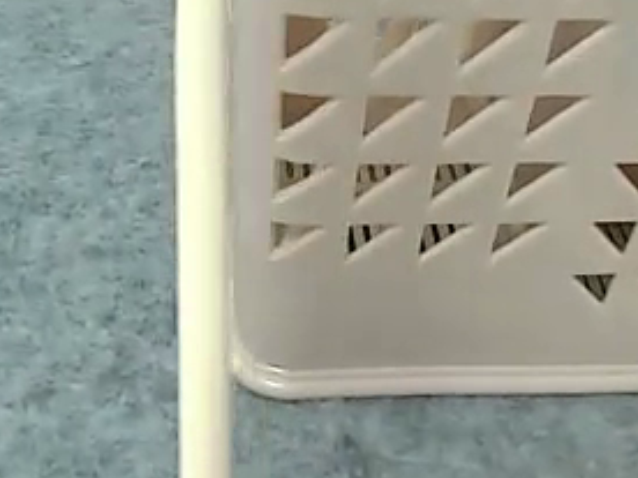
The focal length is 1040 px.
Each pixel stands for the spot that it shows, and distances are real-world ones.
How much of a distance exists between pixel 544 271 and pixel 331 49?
0.244 ft

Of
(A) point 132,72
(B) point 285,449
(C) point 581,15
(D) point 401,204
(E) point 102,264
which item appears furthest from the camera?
(A) point 132,72

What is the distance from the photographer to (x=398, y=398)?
25.1cm

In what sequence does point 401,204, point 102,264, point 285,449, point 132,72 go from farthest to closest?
point 132,72 → point 102,264 → point 285,449 → point 401,204

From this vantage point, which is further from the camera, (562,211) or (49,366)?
(49,366)

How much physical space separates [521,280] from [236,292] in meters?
0.064

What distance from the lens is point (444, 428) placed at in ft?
0.801

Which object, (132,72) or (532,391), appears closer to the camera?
(532,391)

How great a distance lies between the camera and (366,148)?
7.93 inches

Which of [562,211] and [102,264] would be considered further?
[102,264]

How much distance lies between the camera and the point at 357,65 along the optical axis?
0.621 ft

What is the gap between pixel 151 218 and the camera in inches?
11.58

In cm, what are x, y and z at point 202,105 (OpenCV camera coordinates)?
(-1.4, -1.6, 12.4)

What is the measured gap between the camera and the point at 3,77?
34.1cm

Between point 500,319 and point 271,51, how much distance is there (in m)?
0.087

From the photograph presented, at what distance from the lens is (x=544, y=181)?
21.1 centimetres

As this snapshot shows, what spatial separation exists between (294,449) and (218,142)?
0.127m

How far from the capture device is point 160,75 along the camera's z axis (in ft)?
1.143

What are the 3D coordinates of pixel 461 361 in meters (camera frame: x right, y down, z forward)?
(0.034, 0.029, 0.247)

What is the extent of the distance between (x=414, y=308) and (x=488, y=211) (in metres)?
0.031

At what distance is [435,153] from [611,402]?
90 mm

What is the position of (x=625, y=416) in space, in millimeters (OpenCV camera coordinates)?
(74, 43, 250)

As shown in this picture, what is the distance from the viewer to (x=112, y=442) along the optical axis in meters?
0.235
